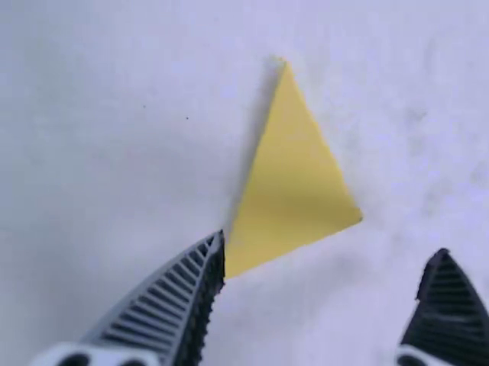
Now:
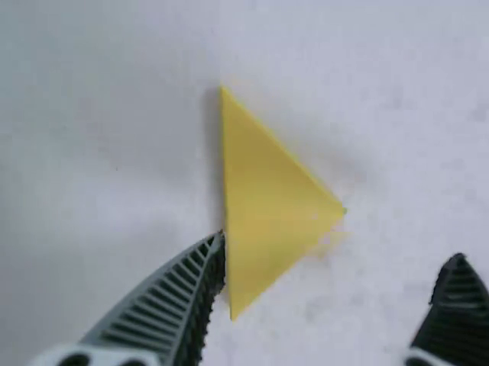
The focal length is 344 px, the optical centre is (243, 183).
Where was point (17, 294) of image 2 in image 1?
[129, 273]
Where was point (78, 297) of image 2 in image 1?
hidden
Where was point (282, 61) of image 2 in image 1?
out of view
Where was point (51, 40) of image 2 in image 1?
[90, 16]
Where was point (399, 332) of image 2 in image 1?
out of view
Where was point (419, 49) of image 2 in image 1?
out of view
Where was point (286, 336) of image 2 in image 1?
[409, 243]
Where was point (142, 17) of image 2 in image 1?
out of view
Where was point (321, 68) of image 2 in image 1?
out of view
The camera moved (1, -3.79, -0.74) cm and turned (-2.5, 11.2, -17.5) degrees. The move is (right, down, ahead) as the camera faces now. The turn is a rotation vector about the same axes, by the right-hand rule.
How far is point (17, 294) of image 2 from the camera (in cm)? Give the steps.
Same point in image 1: (129, 273)
Lens distortion: small
Corrected for the turn = (129, 273) rotated by (2.5, -11.2, 17.5) degrees = (28, 213)
Shift in y = 213 - 294 = -81 px
Pixels from centre = 213 - 183 = 30 px
Depth = (focal length * move down - pixels from centre * move ahead) / shift = (344 * (-3.79) - 30 * (-0.74)) / (-81) = (-1303.76 - (-22.2)) / (-81) = -1281.56 / (-81) = 15.8 cm
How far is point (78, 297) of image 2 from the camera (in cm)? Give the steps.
Same point in image 1: hidden, so can't triangulate
Depth by eye: about 15.8 cm
